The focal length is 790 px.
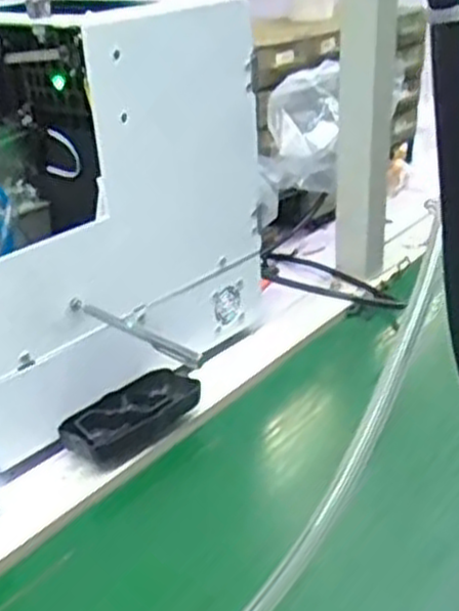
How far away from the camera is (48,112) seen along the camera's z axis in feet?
1.962

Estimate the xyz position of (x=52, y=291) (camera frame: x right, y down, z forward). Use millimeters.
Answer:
(-120, -9, 547)

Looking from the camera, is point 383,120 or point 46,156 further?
point 383,120

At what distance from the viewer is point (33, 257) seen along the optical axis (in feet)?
1.740

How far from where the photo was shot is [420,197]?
108.6 centimetres

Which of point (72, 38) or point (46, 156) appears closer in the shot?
point (72, 38)

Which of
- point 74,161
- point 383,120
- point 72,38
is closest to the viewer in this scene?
point 72,38

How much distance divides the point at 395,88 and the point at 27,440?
1.607ft

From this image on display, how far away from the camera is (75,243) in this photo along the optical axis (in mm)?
565

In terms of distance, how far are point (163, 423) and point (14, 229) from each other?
170 mm

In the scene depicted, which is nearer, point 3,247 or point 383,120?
point 3,247

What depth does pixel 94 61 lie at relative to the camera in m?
0.533

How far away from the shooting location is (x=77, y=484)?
548 millimetres

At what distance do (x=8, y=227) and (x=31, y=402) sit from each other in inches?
4.88

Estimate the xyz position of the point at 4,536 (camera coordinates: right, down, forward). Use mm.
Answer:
(-146, 150, 500)

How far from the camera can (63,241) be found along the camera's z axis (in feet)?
1.803

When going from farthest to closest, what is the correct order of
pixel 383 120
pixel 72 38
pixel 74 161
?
pixel 383 120 → pixel 74 161 → pixel 72 38

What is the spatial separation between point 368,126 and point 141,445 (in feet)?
1.300

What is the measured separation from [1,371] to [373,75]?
1.448 ft

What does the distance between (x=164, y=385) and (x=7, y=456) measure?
136 millimetres

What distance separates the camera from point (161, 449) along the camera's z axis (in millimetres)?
590

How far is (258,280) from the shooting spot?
73.0cm

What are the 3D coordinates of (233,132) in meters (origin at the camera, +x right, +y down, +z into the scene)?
(0.003, -0.137, 0.663)
